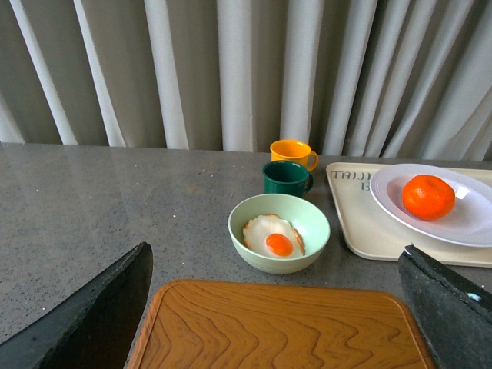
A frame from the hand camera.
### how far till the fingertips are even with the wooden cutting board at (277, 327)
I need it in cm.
12.9

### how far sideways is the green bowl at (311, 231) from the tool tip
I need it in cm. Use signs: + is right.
8.4

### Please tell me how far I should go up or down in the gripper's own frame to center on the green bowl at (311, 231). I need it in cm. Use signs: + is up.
-19.5

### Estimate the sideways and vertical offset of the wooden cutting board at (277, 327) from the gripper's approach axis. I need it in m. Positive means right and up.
0.025, -0.218

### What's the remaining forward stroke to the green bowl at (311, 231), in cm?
26.2

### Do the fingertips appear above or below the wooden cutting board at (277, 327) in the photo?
above

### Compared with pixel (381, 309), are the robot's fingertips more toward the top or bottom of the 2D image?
top

